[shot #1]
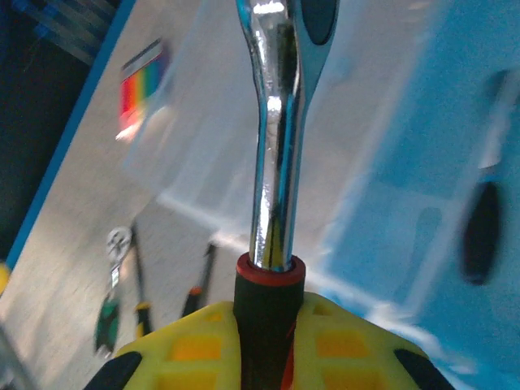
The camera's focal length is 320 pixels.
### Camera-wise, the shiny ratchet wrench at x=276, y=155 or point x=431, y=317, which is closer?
the shiny ratchet wrench at x=276, y=155

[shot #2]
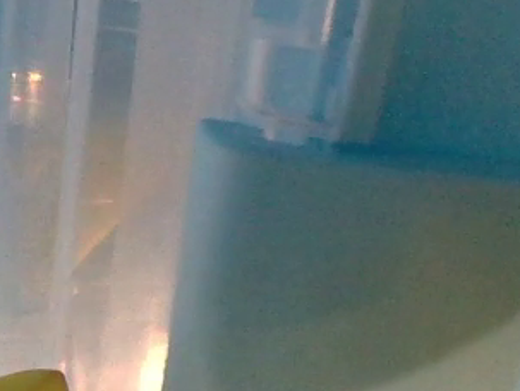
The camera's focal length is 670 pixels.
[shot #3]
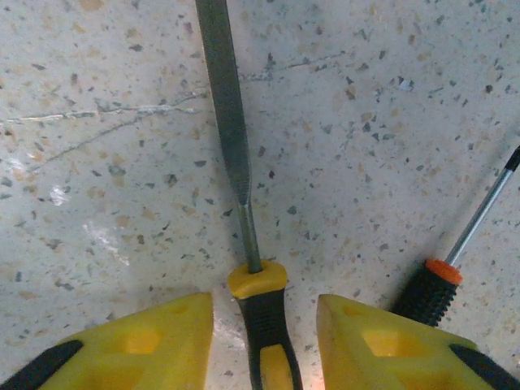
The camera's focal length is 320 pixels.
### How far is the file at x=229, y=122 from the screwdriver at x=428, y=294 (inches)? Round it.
3 inches

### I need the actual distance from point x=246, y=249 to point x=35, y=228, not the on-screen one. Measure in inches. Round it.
2 inches

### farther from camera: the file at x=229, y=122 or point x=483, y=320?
point x=483, y=320

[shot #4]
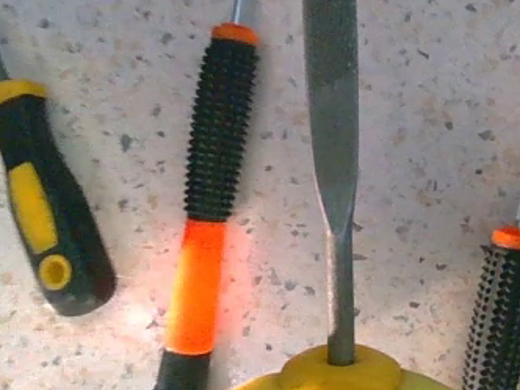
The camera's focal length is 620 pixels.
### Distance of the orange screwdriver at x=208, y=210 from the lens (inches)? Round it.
6 inches

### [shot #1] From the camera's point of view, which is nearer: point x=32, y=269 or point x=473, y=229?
point x=473, y=229

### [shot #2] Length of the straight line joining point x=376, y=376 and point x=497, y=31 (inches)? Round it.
2 inches

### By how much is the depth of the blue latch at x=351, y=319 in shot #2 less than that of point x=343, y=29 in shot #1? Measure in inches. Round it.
9 inches

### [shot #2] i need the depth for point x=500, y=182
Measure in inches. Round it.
3 inches

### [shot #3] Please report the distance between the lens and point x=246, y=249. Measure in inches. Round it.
4 inches

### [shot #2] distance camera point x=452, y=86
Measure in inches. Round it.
3 inches

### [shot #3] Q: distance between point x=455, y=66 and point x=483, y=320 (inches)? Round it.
4 inches

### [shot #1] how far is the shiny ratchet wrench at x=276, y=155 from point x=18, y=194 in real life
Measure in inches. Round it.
28 inches

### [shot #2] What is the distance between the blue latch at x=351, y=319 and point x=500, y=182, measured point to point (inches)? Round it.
1 inch

